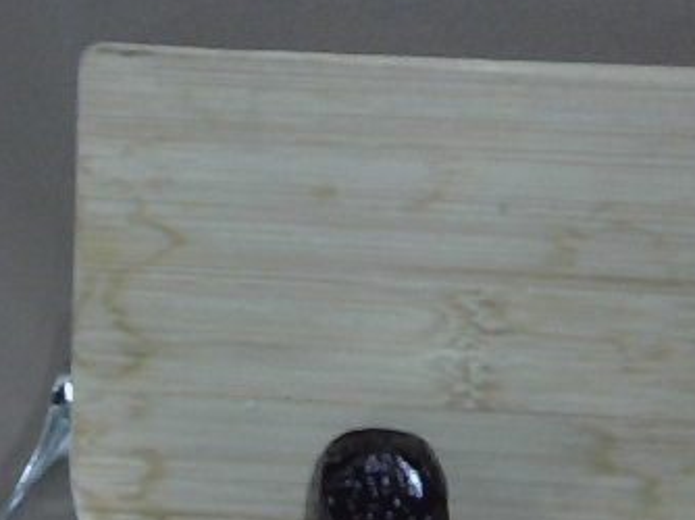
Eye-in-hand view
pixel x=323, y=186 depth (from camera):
176 millimetres.
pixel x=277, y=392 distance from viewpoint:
181 millimetres.
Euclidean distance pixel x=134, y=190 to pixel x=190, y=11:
39 millimetres.
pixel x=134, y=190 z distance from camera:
176 millimetres.
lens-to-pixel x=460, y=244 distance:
178 millimetres.
